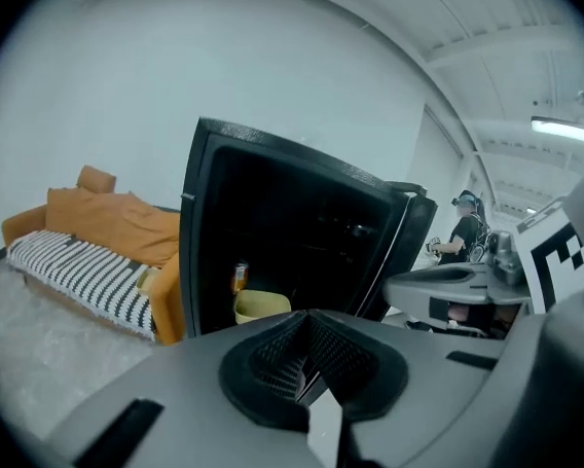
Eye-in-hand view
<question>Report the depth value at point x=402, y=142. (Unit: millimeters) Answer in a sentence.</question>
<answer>In camera coordinates, point x=402, y=142 has a depth of 1187 mm.</answer>
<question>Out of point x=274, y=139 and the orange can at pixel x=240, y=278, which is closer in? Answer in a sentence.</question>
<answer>The nearer to the camera, of point x=274, y=139 and the orange can at pixel x=240, y=278, is point x=274, y=139.</answer>
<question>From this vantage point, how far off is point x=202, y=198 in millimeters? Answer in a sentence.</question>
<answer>The distance between the camera and point x=202, y=198 comes out to 206 mm.</answer>
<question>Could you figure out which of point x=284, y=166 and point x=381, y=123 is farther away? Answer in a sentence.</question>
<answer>Between point x=284, y=166 and point x=381, y=123, the object deeper in the scene is point x=381, y=123.</answer>
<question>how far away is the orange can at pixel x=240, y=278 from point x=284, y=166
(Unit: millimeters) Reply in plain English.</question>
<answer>Straight-line distance, point x=284, y=166 to the orange can at pixel x=240, y=278: 395 mm.</answer>
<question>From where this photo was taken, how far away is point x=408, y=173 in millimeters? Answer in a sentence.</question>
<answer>From the look of it, point x=408, y=173 is 1458 mm from the camera.</answer>
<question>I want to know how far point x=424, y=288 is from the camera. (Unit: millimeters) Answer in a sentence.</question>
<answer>Measured from the camera, point x=424, y=288 is 88 mm away.</answer>
